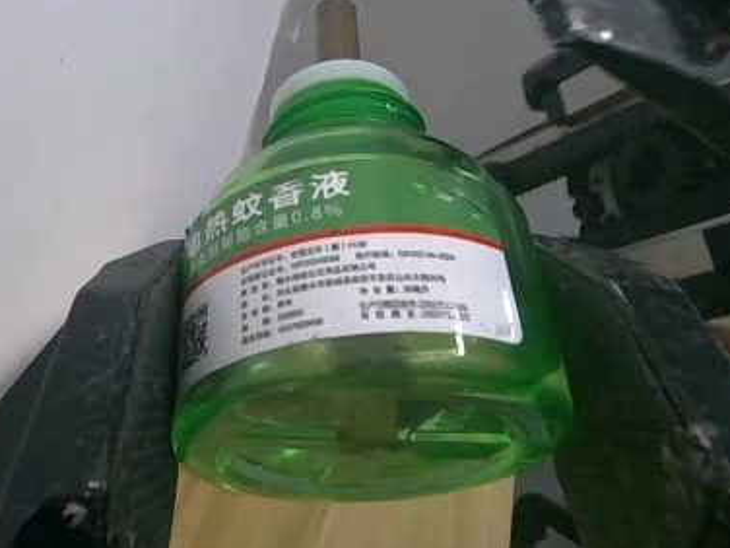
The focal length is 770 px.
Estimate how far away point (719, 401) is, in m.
0.061
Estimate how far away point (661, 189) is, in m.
0.134
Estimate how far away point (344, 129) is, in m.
0.086
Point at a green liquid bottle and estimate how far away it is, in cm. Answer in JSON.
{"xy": [373, 352], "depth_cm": 6.8}
